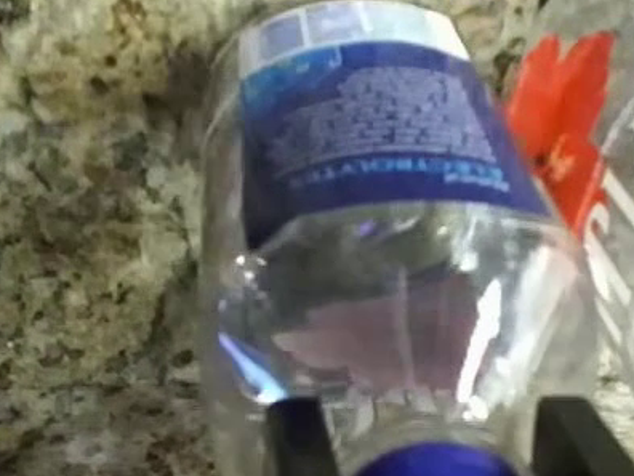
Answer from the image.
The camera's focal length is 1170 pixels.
(1) i need the depth for the spot at (450, 361)
I need it in millimetres. Tell me briefly.
Solution: The spot at (450, 361) is at a depth of 177 mm.
(2) Is the spot at (508, 414) located more distant from the camera compared to the spot at (564, 156)? True or false?
Solution: false
(3) Distance of the spot at (375, 334) from the lens, in millimetres? Tell me briefly.
Solution: The z-distance from the camera to the spot at (375, 334) is 180 mm.
(4) What is the distance between the camera and the spot at (548, 393), in millimetres? Tell me briefly.
Solution: The distance from the camera to the spot at (548, 393) is 183 mm.
